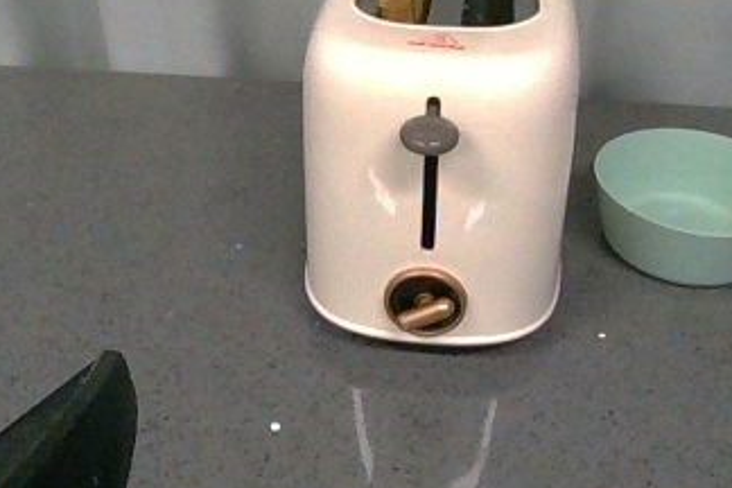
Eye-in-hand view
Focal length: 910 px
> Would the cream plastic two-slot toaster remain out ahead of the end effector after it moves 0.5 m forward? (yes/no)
no
